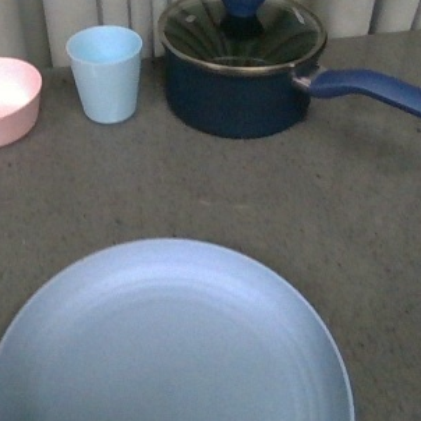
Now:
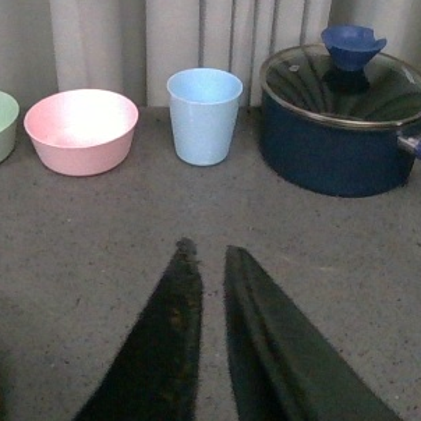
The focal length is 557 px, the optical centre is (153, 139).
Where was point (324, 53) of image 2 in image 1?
[218, 1]
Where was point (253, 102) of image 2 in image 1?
[156, 52]
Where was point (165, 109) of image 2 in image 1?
[69, 70]
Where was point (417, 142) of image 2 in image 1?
[309, 81]
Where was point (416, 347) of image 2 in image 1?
[318, 272]
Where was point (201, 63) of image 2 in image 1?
[101, 19]
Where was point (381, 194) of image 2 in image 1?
[282, 132]
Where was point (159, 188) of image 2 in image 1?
[71, 152]
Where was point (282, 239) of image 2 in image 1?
[193, 187]
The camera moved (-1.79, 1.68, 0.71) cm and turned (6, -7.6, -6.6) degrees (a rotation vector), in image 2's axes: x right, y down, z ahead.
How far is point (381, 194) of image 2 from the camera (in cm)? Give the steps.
In image 1: (282, 132)
Lens distortion: small
Corrected for the turn = (282, 132) rotated by (-6, 7.6, 6.6) degrees = (360, 211)
Disparity in x = 360 - 381 = -21 px
Pixels from centre = 360 - 153 = 207 px
Depth = (focal length · move right - pixels from centre · move ahead) / disparity = (557 · (-1.79) - 207 · 0.71) / (-21) = (-997.03 - 146.97) / (-21) = -1144 / (-21) = 54.5 cm
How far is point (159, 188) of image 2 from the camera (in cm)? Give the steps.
In image 1: (71, 152)
Lens distortion: small
Corrected for the turn = (71, 152) rotated by (-6, 7.6, 6.6) degrees = (141, 205)
Disparity in x = 141 - 159 = -18 px
Pixels from centre = 141 - 153 = -12 px
Depth = (focal length · move right - pixels from centre · move ahead) / disparity = (557 · (-1.79) - (-12) · 0.71) / (-18) = (-997.03 - (-8.52)) / (-18) = -988.51 / (-18) = 54.9 cm
